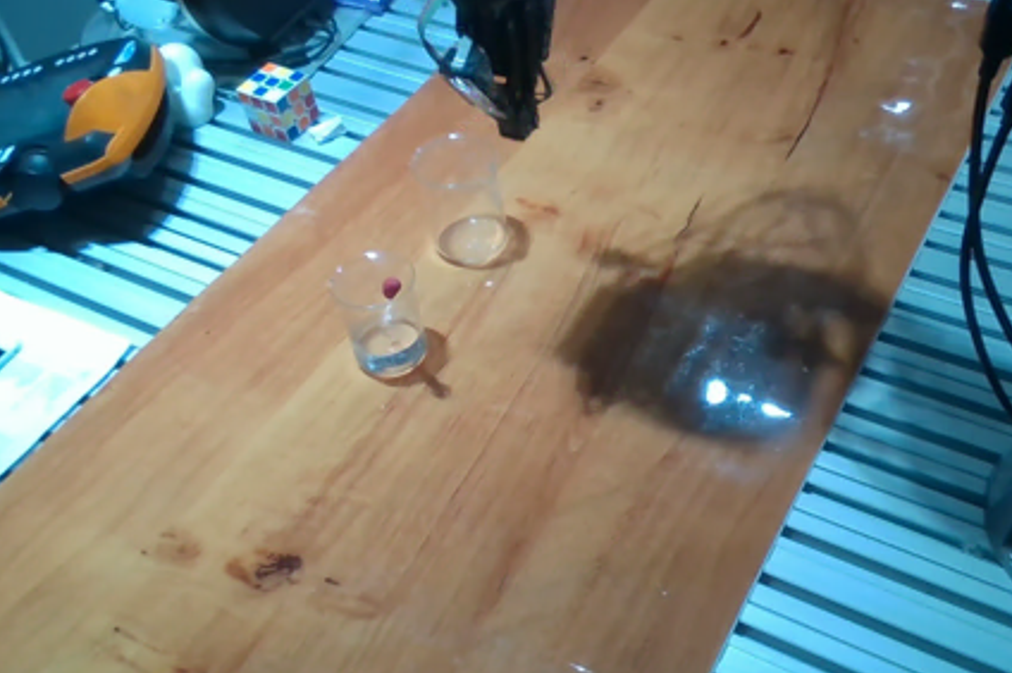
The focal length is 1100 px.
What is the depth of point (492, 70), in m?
0.79
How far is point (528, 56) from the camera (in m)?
0.80
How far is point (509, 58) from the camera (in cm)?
77.3
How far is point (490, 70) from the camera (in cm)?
79.0
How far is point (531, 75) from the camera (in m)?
0.81
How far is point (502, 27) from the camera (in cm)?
75.6
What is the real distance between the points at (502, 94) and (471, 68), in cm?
4.4
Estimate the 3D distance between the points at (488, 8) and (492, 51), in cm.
3.2
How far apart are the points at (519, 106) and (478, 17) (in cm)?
9.1
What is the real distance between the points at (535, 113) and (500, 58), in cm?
7.4
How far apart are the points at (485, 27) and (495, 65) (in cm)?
4.8
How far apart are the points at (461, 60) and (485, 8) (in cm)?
3.8
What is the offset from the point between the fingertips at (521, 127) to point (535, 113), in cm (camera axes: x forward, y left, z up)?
-0.8, -1.2, 0.9
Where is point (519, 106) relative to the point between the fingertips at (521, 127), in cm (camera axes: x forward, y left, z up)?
-3.4, -0.2, 0.9
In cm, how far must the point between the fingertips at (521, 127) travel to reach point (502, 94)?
6.6
